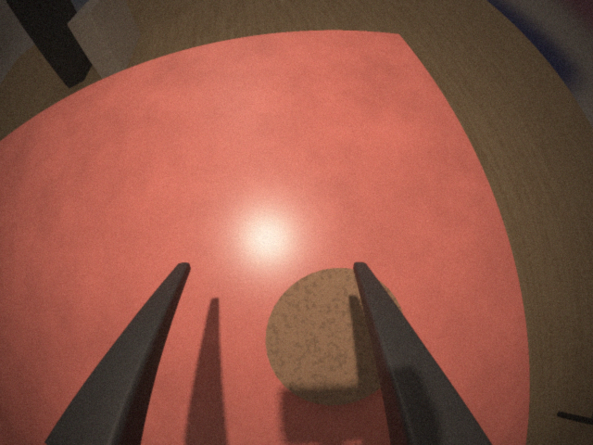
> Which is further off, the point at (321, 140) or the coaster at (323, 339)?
The point at (321, 140).
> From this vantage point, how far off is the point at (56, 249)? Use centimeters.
16 centimeters.
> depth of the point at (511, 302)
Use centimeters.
16 centimeters.
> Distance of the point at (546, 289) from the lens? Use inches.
40 inches.
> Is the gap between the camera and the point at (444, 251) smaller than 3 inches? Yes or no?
No.
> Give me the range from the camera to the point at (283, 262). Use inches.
6 inches.
